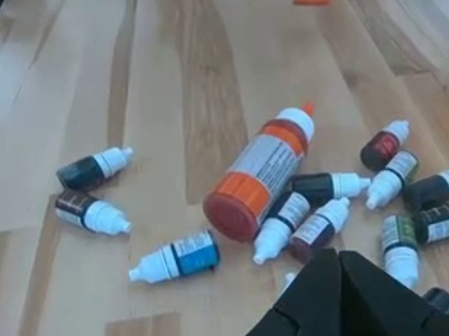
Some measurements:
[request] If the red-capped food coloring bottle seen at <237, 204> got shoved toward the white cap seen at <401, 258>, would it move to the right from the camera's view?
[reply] yes
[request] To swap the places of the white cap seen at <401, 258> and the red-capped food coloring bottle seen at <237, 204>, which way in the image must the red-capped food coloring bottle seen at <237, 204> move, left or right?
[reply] right
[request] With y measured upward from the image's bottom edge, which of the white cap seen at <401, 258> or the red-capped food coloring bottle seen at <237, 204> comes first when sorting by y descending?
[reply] the red-capped food coloring bottle
